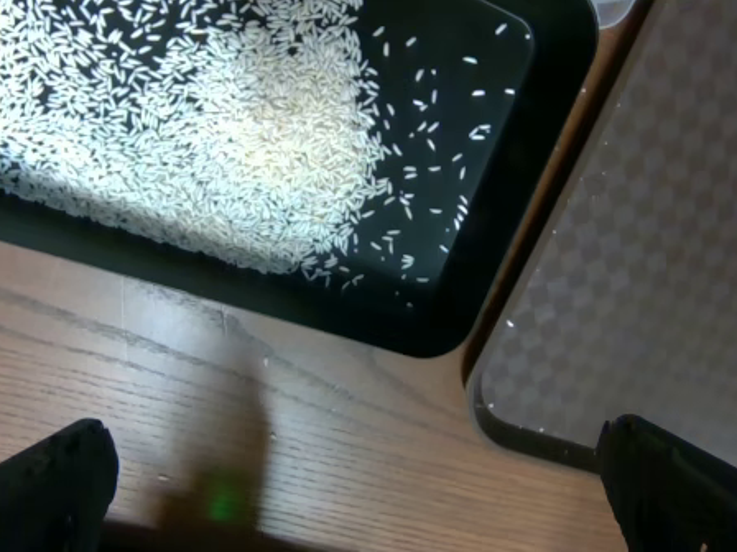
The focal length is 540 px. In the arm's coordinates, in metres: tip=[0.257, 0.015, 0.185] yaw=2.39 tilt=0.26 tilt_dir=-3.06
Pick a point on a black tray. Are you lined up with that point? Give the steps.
Black tray: at (458, 316)
Spot straight below the gripper: (287, 226)
Offset right in the picture ≈ 0.089 m
Offset up in the picture ≈ -0.048 m
Picture right, in the arm's axes = (cos(yaw), sin(yaw)) = (cos(2.39), sin(2.39)) = (-0.731, 0.683)
Picture up, in the arm's axes = (-sin(yaw), cos(yaw)) = (-0.683, -0.731)
Move = offset right × picture right + offset up × picture up = 0.089 × (-0.731, 0.683) + (-0.048) × (-0.683, -0.731) = (-0.032, 0.096) m
New position = tip + move = (0.257, 0.015) + (-0.032, 0.096) = (0.225, 0.111) m
Length of the move = √((-0.032)² + 0.096²) = 0.101 m
Lined up (within 0.02 m)? 0.101 ≥ 0.02, so no
